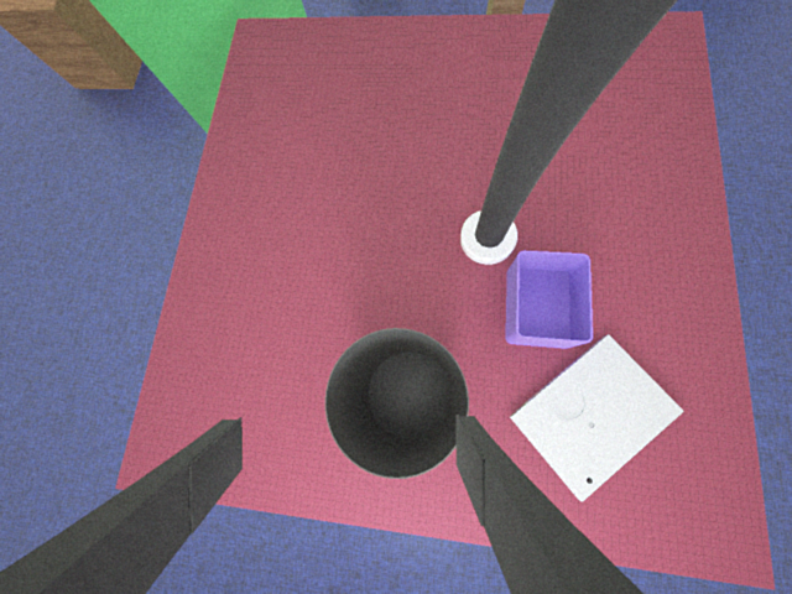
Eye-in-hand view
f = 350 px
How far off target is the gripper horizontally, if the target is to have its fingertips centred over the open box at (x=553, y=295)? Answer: 241 millimeters.
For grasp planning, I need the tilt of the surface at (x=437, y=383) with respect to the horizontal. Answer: 0°.
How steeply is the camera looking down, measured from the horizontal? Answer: 75°.
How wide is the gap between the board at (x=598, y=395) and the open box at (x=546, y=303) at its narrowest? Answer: 20 millimeters.
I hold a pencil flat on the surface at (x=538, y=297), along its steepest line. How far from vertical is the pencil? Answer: 90°.
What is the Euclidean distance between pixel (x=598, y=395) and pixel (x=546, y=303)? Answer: 150 millimeters.
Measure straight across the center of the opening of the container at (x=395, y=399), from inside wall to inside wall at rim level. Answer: 132 millimeters.
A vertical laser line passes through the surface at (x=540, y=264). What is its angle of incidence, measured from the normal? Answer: 89°.
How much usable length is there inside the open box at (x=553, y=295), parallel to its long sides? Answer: 122 millimeters.
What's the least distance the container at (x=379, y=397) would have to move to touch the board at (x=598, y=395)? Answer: 86 millimeters.
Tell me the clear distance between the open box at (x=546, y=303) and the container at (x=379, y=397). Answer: 106 millimeters.
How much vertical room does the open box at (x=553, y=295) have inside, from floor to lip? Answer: 72 millimeters.
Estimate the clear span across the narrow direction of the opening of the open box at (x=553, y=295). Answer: 94 millimeters.
